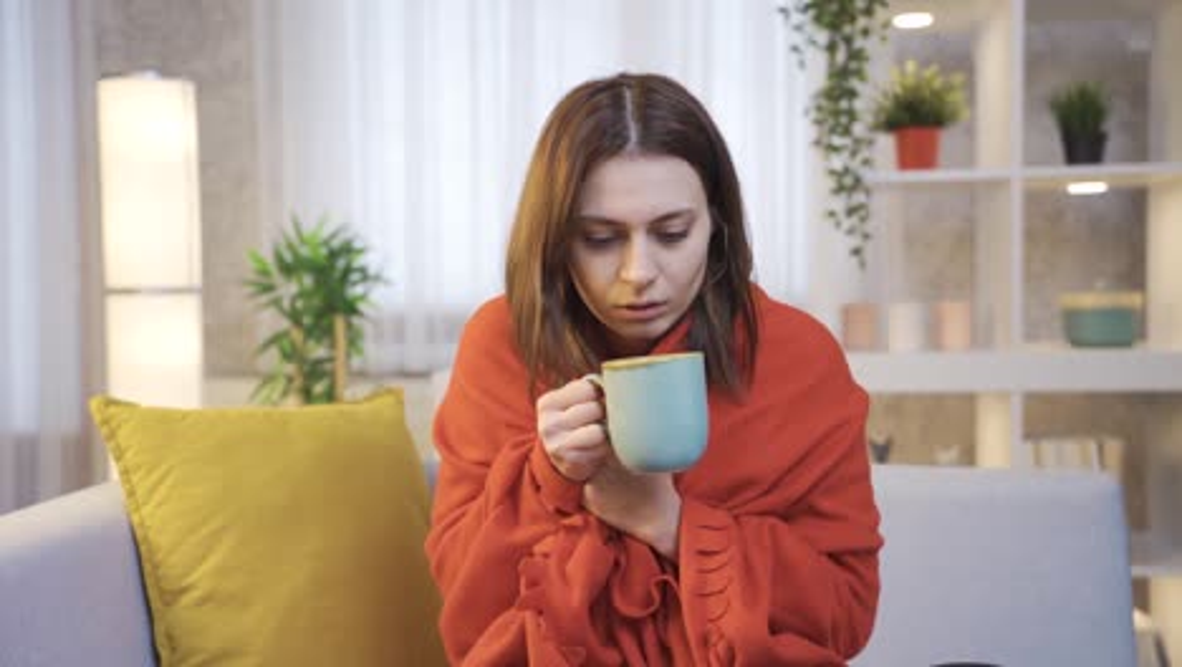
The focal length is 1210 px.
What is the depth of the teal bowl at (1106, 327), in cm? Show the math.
Edge pixels: (1063, 327), (1140, 327)
Physical span ≈ 17.1 cm
Span in the image = 1140 − 1063 = 77 px
Distance = focal length × physical span ÷ span in the image = 1210 × 17.1 ÷ 77 = 268.7 cm
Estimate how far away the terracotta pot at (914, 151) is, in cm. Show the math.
Edge pixels: (895, 148), (939, 148)
Physical span ≈ 10.2 cm
Span in the image = 939 − 895 = 44 px
Distance = focal length × physical span ÷ span in the image = 1210 × 10.2 ÷ 44 = 280.5 cm
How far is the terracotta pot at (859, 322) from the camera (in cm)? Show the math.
Edge pixels: (859, 301), (859, 350)
Physical span ≈ 11.6 cm
Span in the image = 350 − 301 = 49 px
Distance = focal length × physical span ÷ span in the image = 1210 × 11.6 ÷ 49 = 286.4 cm
